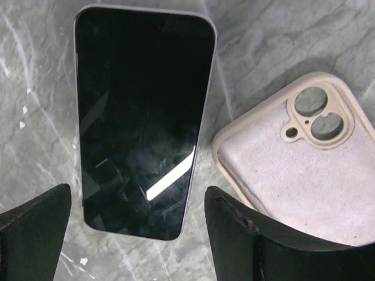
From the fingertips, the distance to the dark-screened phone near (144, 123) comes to 3.9 cm.
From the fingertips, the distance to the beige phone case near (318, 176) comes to 11.1 cm.
